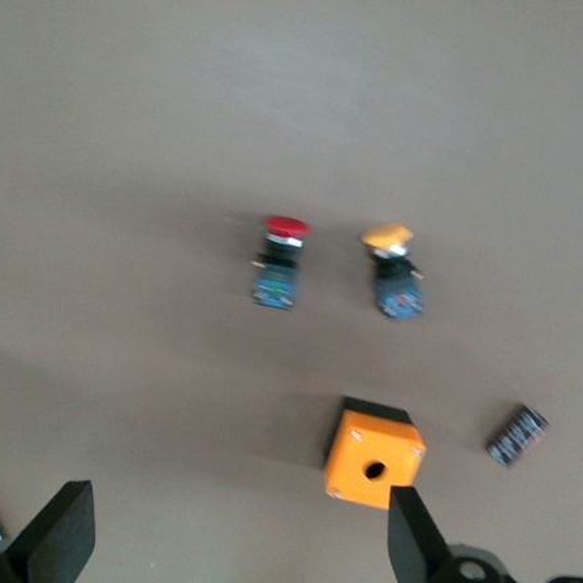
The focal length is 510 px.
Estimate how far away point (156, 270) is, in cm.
47.3
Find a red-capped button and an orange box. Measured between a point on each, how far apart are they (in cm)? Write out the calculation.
Red-capped button: pixel (283, 227), depth ≈ 43.5 cm
Orange box: pixel (378, 449), depth ≈ 46.6 cm
Gap in the image plane ≈ 21.9 cm
Depth gap = 46.6 - 43.5 = 3.1 cm
Straight-line distance = sqrt(gap in the image plane^2 + depth gap^2) = sqrt(21.9^2 + 3.1^2) = 22.1 cm
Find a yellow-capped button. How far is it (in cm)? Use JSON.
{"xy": [389, 234], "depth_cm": 43.9}
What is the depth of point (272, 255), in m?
0.451
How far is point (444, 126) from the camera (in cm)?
43.0
